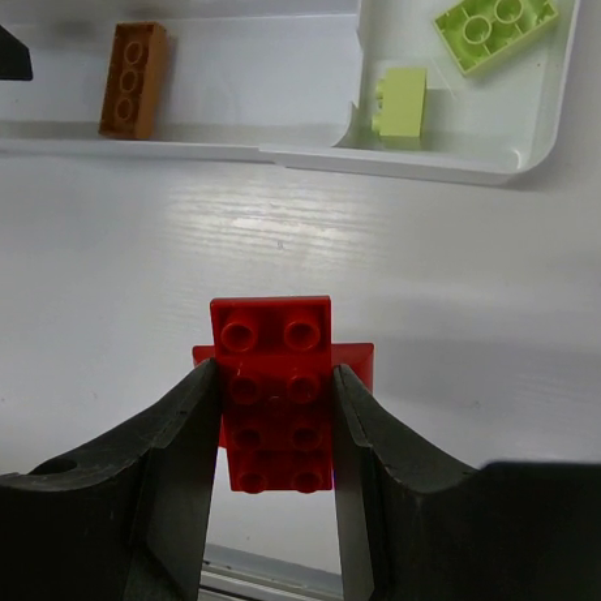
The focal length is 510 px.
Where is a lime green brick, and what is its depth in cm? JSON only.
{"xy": [402, 87], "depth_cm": 24.1}
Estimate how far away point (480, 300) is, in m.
0.27
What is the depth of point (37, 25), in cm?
31.7
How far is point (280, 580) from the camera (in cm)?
32.1
